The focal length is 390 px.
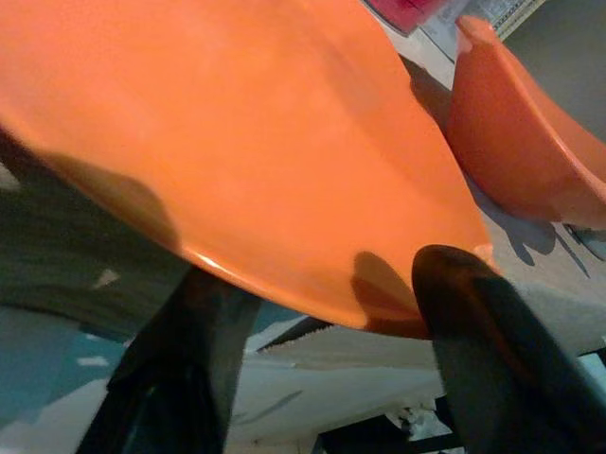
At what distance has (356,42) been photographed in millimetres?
219

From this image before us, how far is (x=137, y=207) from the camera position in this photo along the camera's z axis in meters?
0.07

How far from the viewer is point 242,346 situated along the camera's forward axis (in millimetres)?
77

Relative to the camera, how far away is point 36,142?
0.183 feet

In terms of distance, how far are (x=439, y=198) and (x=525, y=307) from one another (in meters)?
0.12

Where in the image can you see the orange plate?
(246,123)

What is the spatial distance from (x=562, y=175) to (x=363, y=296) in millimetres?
148

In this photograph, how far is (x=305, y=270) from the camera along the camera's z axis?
0.09 meters

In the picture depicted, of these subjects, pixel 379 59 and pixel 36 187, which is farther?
pixel 379 59

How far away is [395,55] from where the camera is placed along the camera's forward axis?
0.24 m

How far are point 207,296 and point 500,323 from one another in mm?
50

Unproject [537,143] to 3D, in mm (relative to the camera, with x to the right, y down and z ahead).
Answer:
(110, -39, 183)

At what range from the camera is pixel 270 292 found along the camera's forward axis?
0.07m

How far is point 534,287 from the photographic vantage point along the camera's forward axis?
21.2 cm

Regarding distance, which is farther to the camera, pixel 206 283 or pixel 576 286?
pixel 576 286

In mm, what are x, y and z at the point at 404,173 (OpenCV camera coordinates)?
(46, -25, 182)

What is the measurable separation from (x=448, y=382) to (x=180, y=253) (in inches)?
2.31

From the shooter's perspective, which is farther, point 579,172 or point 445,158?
point 445,158
